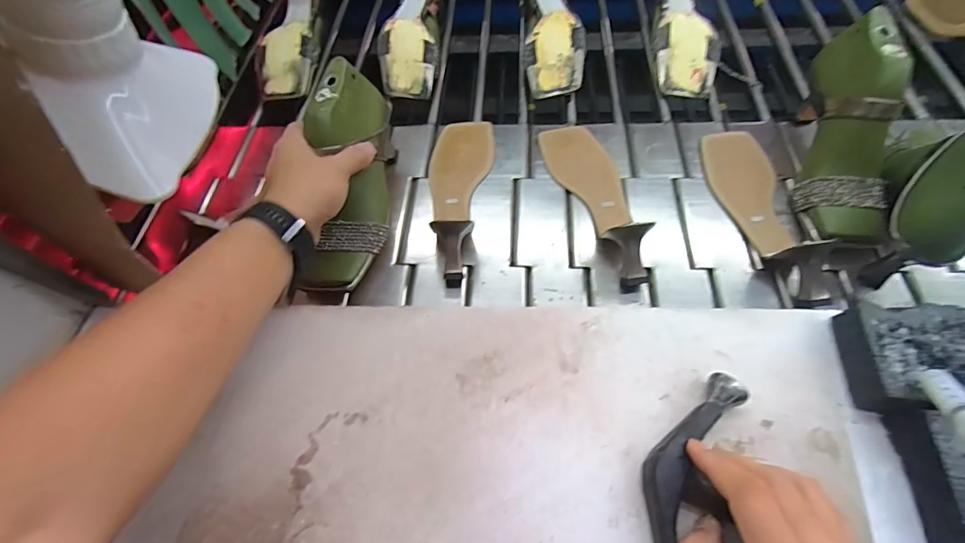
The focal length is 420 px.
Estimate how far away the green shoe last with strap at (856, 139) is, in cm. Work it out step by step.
Opposite edges: (872, 8), (836, 240)
Real size ≈ 24.6 cm
Apparent size = √((872 - 836)² + (240 - 8)²) = 235 px
Depth = focal length · real size / apparent size = 420 · 24.6 / 235 = 44.0 cm
